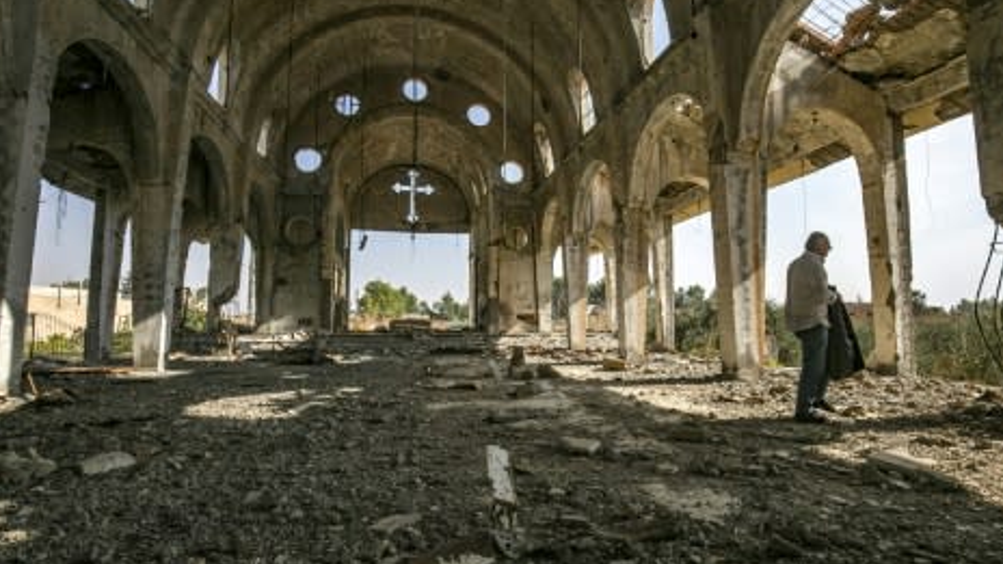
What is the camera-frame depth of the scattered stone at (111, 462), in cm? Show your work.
Edge pixels: (78, 469), (135, 457)
Actual size across the view: about 35.3 cm
Apparent size = sqrt((135 - 78)^2 + (469 - 457)^2) = 58 px
Focal length: about 540 px
Depth = focal length * actual size / apparent size = 540 * 35.3 / 58 = 328.7 cm
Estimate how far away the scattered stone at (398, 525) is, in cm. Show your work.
Edge pixels: (370, 529), (421, 516)
Actual size across the view: about 23.7 cm
Apparent size = sqrt((421 - 370)^2 + (529 - 516)^2) = 53 px
Depth = focal length * actual size / apparent size = 540 * 23.7 / 53 = 241.5 cm
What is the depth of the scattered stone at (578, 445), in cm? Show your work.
Edge pixels: (559, 443), (601, 447)
Actual size across the view: about 29.5 cm
Apparent size = sqrt((601 - 559)^2 + (447 - 443)^2) = 42 px
Depth = focal length * actual size / apparent size = 540 * 29.5 / 42 = 379.3 cm
